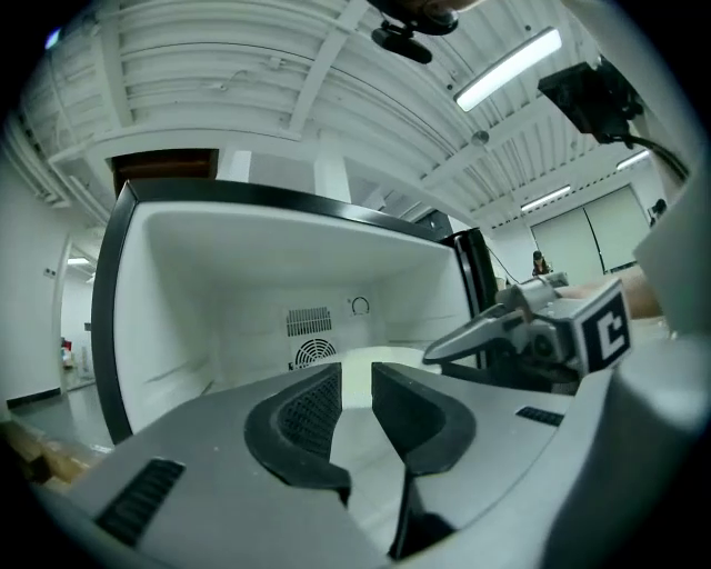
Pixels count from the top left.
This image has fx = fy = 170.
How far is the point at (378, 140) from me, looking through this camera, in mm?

Its depth is about 2308mm.

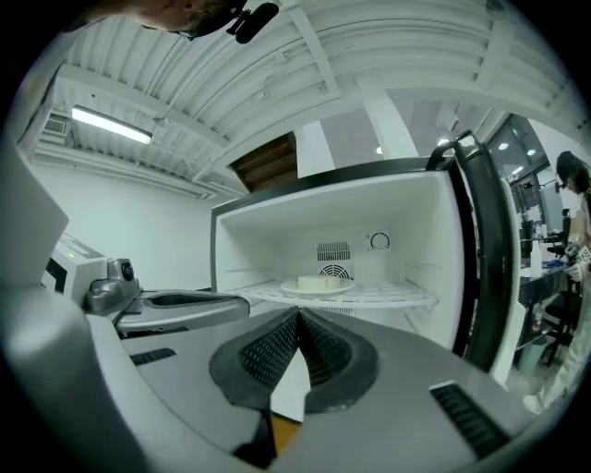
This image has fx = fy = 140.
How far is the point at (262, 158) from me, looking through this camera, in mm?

Its depth is about 3097mm.

